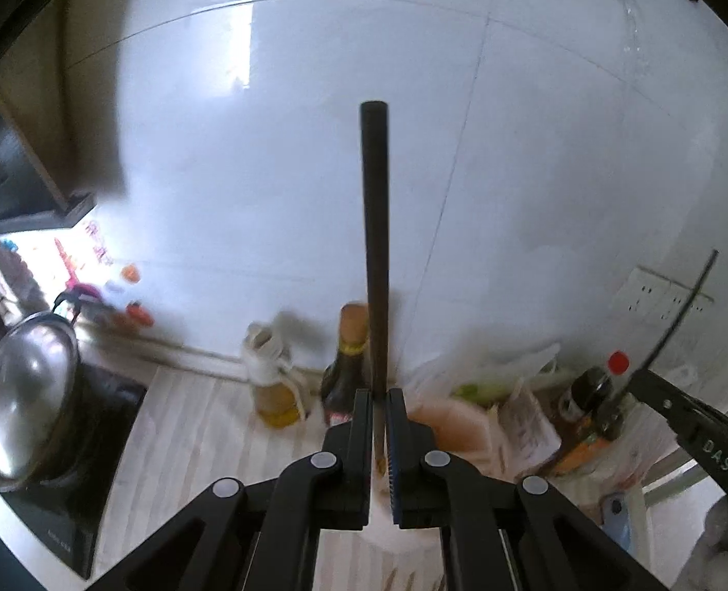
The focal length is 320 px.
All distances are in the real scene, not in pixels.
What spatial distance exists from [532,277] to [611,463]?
324mm

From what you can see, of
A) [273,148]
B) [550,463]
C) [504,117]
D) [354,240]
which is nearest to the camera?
[504,117]

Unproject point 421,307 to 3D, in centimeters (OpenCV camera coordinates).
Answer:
(6.1, 1.2, 33.0)

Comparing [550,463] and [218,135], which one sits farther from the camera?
[550,463]

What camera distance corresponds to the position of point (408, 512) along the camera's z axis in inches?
2.39

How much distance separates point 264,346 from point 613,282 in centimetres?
39.0

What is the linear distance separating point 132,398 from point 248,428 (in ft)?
0.714

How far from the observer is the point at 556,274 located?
0.272m

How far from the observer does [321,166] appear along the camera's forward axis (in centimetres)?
23.2

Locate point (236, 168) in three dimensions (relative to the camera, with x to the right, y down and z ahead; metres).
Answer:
(-0.108, -0.108, 0.236)

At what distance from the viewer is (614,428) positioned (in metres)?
0.275

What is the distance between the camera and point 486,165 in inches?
8.37

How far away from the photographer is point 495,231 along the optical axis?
0.252 m

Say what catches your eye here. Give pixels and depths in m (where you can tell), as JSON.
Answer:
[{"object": "red-capped bottle", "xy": [598, 393], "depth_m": 0.308}, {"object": "black cooktop", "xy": [91, 480]}, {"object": "steel pot", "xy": [24, 398]}, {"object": "black chopstick", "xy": [375, 233]}, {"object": "pinkish cup", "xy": [456, 429], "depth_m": 0.262}, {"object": "wall socket", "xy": [657, 295]}]

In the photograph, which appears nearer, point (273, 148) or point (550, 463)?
point (273, 148)

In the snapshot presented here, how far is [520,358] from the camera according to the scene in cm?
36.2

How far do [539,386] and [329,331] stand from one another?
0.289 m

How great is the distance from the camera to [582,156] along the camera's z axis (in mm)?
186
